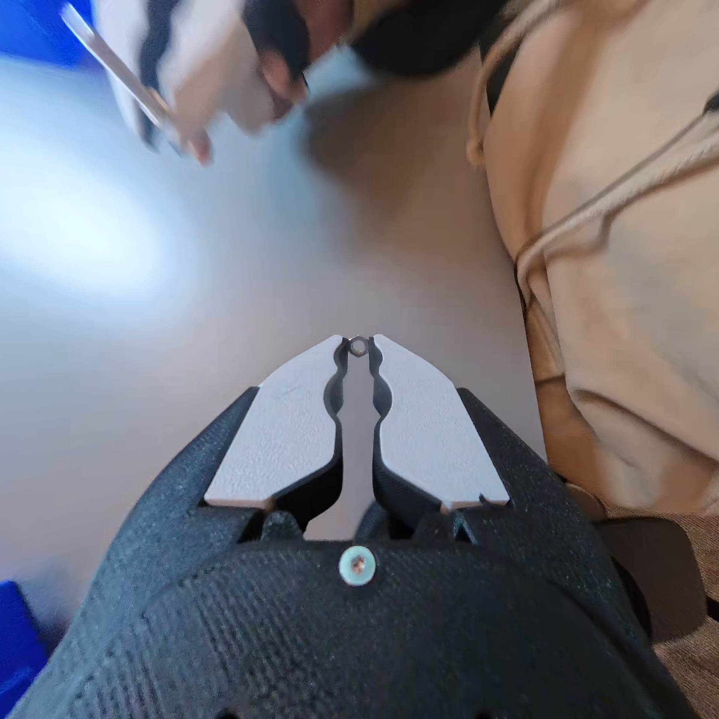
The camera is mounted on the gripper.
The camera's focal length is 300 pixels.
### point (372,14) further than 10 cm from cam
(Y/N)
Y

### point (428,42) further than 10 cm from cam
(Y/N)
Y

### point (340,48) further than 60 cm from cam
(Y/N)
N

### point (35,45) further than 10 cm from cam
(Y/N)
Y

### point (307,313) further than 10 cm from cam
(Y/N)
Y

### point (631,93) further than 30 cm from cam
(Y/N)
N

